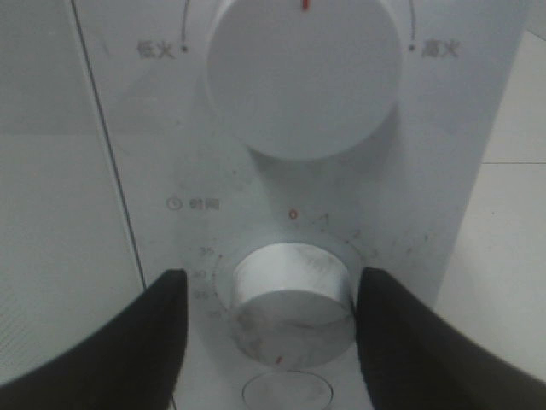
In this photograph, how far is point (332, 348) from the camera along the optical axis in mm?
125

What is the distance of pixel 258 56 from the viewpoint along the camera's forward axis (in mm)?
81

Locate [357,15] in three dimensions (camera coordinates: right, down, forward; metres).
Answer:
(0.015, -0.031, 0.077)

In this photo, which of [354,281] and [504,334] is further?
[504,334]

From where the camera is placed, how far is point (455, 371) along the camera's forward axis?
0.07m

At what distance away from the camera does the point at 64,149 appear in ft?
0.37

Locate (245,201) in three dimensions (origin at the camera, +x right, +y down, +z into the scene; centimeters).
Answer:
(-0.8, 0.4, 11.9)

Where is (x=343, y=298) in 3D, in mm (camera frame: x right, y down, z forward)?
(20, 31, 119)

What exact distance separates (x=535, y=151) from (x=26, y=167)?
0.46 meters

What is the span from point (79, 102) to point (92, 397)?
7.0 cm

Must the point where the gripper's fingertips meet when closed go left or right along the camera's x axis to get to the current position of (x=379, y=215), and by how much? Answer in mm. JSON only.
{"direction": "right", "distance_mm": 30}

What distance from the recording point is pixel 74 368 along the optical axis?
7.0cm

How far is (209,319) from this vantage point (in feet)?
0.49

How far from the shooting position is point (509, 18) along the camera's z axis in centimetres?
9.2

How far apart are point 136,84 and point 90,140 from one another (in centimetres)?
2.1

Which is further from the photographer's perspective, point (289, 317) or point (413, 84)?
point (289, 317)

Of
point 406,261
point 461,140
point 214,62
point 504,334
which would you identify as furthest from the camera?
point 504,334

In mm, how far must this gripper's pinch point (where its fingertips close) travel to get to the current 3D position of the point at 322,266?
17

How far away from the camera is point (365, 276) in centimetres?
11.1

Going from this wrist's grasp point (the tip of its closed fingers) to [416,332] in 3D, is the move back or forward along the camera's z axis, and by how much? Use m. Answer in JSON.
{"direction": "back", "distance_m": 0.037}

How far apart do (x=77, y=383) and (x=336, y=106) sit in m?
0.07

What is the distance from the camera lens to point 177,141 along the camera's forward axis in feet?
0.36

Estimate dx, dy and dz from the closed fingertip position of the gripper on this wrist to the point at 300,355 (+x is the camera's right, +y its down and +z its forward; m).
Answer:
(0.008, 0.019, 0.007)

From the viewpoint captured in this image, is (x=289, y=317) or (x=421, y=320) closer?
(x=421, y=320)

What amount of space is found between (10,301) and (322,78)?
134 mm

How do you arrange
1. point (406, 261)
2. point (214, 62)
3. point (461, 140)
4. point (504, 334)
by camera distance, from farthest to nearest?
point (504, 334) → point (406, 261) → point (461, 140) → point (214, 62)
